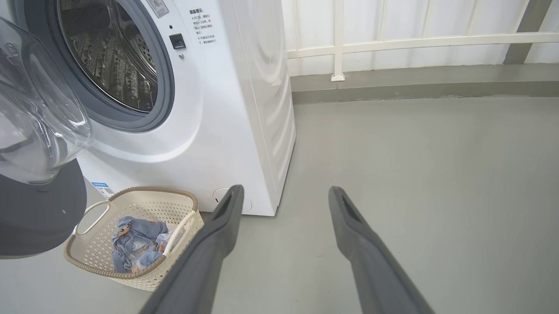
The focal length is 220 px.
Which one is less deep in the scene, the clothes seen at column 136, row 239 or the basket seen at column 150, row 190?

The clothes

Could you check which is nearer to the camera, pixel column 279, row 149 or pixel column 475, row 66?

Pixel column 279, row 149

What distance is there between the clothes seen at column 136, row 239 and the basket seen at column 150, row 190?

13.0 cm

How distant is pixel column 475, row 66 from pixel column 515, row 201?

78.9 cm

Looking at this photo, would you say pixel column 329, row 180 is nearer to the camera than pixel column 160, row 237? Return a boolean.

False

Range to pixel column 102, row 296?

48.9 cm

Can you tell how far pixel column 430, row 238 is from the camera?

47.2 cm

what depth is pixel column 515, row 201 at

49.6 cm

